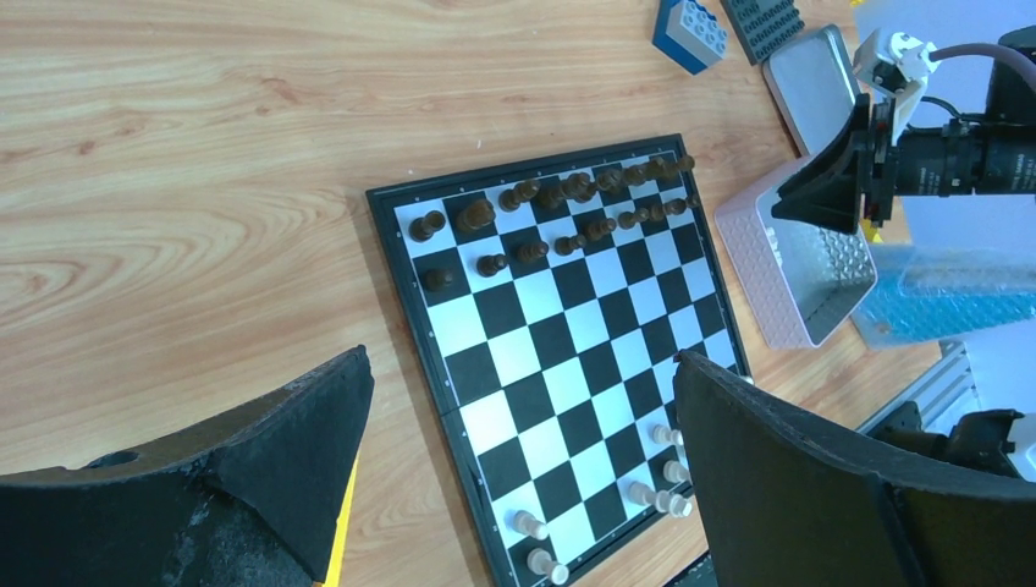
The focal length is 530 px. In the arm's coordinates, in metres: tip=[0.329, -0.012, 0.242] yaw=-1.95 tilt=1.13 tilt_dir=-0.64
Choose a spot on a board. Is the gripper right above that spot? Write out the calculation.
Board: pixel (561, 356)
Going straight down, the gripper lands at: (355, 377)
Error right in the image: about 0.152 m
Error up in the image: about 0.019 m
Image right, in the arm's axes = (cos(yaw), sin(yaw)) = (cos(-1.95), sin(-1.95)) = (-0.370, -0.929)
Image up, in the arm's axes = (-sin(yaw), cos(yaw)) = (0.929, -0.370)
Move = error right * image right + error up * image up = 0.152 * (-0.370, -0.929) + 0.019 * (0.929, -0.370) = (-0.039, -0.148) m
Goal = tip + move = (0.329, -0.012) + (-0.039, -0.148) = (0.290, -0.160) m
Length of the move = sqrt((-0.039)^2 + (-0.148)^2) = 0.153 m
Lined up (within 0.02 m)? 0.153 >= 0.02, so no
